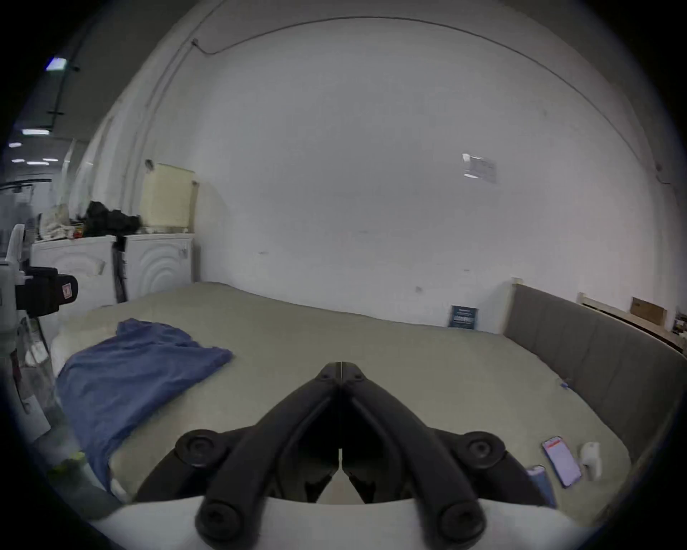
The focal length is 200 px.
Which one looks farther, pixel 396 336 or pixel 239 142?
pixel 239 142

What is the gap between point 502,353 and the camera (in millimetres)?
690

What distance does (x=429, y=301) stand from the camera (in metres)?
1.105

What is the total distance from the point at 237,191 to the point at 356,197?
84.2 cm

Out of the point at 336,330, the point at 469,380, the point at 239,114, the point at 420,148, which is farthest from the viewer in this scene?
the point at 239,114

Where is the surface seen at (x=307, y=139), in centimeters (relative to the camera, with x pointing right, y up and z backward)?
(-22.7, 86.2, -109.4)

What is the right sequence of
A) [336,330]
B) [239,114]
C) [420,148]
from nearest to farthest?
1. [336,330]
2. [420,148]
3. [239,114]

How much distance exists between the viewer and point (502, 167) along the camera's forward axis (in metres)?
0.911

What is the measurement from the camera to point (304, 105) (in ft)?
3.475

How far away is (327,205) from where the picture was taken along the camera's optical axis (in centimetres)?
113.6

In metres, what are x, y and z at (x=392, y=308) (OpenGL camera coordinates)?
(0.283, -0.193, -1.145)

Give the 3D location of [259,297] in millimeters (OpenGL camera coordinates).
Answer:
(-518, -135, -1176)

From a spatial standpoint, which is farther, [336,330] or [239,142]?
[239,142]

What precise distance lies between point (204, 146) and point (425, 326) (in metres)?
2.146

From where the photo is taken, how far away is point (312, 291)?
1.214 m

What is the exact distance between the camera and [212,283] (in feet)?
4.179

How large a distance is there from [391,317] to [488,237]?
763 millimetres

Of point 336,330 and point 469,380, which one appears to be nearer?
point 469,380

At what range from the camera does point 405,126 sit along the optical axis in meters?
0.988

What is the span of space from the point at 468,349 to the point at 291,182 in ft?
4.349

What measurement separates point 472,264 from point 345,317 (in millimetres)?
797

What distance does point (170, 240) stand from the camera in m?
1.014

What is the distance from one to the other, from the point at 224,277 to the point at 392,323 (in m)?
1.195
